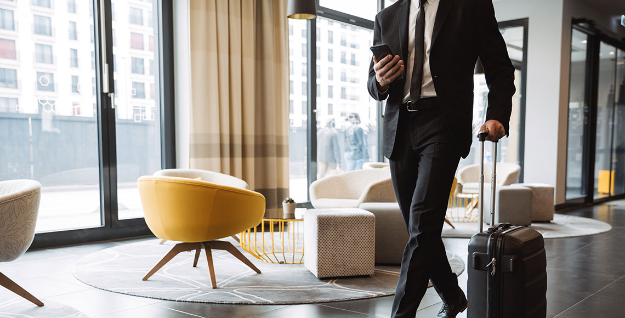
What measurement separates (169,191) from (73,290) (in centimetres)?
75

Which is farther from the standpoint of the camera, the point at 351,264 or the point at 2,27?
the point at 2,27

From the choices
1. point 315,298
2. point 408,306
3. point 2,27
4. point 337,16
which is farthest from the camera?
point 337,16

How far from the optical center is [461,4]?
1.83 m

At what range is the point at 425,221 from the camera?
180 cm

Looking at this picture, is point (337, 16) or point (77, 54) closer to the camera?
point (77, 54)

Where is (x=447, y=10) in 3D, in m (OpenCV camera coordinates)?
(0.47, -0.52, 1.83)

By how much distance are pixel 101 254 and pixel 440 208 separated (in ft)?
9.56

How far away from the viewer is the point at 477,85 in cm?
817

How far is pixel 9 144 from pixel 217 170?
1.70m

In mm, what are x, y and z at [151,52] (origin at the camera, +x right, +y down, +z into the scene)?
(-1532, -1012, 4957)

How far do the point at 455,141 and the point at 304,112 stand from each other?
15.1 feet

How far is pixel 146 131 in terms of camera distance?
4926 millimetres

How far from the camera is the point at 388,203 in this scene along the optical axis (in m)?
3.72

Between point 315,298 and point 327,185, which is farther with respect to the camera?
point 327,185

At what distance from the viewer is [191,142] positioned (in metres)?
4.77

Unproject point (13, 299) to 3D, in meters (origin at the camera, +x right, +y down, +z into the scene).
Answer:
(-1.51, 0.71, 2.64)

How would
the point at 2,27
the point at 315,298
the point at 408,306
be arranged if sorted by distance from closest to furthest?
the point at 408,306
the point at 315,298
the point at 2,27

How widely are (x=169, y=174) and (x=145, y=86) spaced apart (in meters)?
1.19

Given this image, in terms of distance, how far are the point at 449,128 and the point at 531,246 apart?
19.1 inches

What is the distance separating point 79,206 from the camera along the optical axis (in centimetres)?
449

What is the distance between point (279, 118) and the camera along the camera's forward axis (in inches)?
217

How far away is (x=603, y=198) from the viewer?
8.92 metres
